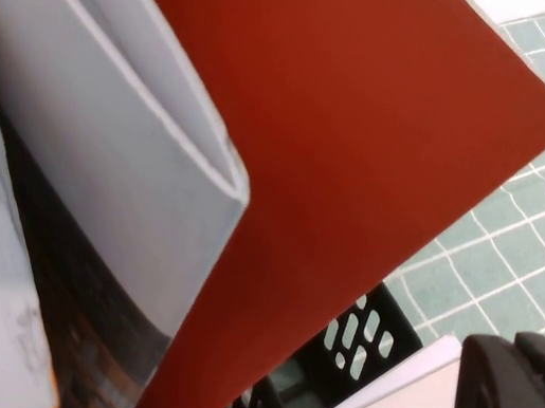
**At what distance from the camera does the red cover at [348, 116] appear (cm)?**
18.4 centimeters.

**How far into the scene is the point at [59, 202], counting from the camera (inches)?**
5.7 inches.

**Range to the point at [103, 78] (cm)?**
10.9 centimeters.

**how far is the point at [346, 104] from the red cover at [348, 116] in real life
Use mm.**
4 millimeters.

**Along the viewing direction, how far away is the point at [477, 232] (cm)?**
52.5 centimeters.

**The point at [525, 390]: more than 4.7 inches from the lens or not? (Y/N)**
N.

